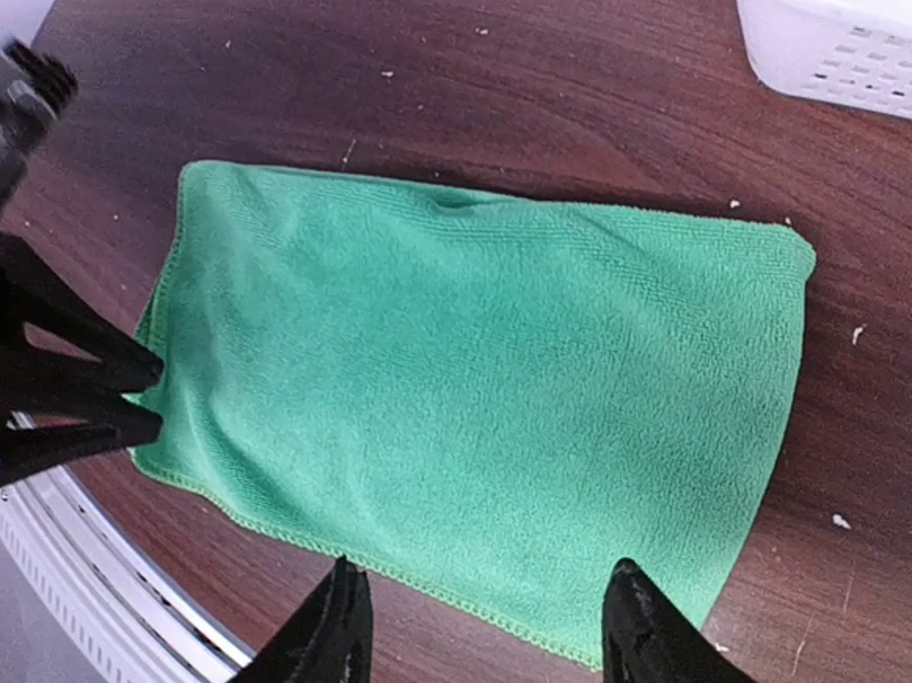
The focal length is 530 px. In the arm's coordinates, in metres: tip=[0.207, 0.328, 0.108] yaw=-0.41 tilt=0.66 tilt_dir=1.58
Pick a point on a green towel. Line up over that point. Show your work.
Green towel: pixel (485, 401)
Going straight down, the gripper lands at: (557, 505)
Gap right in the picture ≈ -0.024 m
Gap up in the picture ≈ 0.036 m
Picture right, in the arm's axes = (cos(yaw), sin(yaw)) = (cos(-0.41), sin(-0.41)) = (0.917, -0.399)
Picture up, in the arm's axes = (-sin(yaw), cos(yaw)) = (0.399, 0.917)
Move = gap right · picture right + gap up · picture up = -0.024 · (0.917, -0.399) + 0.036 · (0.399, 0.917) = (-0.008, 0.043) m
Goal = tip + move = (0.207, 0.328) + (-0.008, 0.043) = (0.199, 0.371) m
Length of the move = √((-0.008)² + 0.043²) = 0.044 m
Lined up before moving (within 0.02 m)? 0.044 ≥ 0.02, so no
